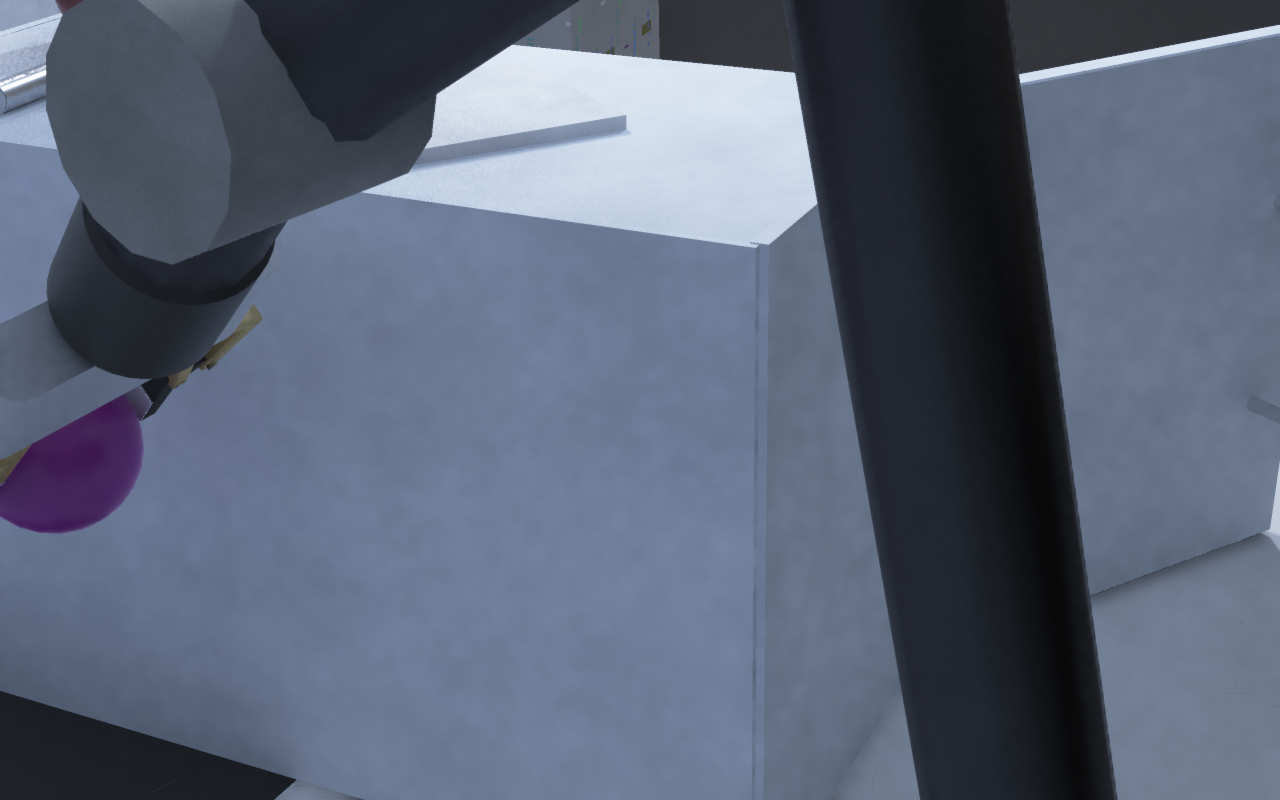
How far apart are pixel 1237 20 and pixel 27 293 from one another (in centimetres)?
97.8

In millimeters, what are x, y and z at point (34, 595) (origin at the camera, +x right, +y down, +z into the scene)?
(-291, 94, 875)

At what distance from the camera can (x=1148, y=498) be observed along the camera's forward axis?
0.970 m

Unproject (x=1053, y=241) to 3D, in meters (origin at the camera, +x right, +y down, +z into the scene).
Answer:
(0.197, -0.075, 0.865)

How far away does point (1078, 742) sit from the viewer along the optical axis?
0.463 meters

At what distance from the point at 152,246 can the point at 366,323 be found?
264 millimetres

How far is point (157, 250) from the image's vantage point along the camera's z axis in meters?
0.456

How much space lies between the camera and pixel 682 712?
72.7 cm

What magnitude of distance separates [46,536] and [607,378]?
327 mm

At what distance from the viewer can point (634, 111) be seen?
79.0 centimetres

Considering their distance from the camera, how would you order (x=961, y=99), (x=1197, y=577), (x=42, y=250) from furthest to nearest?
(x=1197, y=577), (x=42, y=250), (x=961, y=99)

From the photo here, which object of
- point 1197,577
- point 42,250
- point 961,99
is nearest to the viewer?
point 961,99

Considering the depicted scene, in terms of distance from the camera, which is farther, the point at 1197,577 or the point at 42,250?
the point at 1197,577

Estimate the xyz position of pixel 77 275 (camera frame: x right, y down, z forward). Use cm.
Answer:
(-16.6, -3.7, 53.6)

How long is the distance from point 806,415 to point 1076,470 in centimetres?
28.3

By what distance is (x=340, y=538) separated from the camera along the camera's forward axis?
2.533 feet

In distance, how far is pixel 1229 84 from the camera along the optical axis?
88.8cm

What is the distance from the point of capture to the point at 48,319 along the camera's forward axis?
1.874 feet

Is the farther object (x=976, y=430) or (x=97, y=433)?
(x=97, y=433)

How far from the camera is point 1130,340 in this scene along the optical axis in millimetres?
918

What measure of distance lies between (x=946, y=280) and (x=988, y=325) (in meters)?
0.015

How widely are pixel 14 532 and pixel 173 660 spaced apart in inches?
3.91
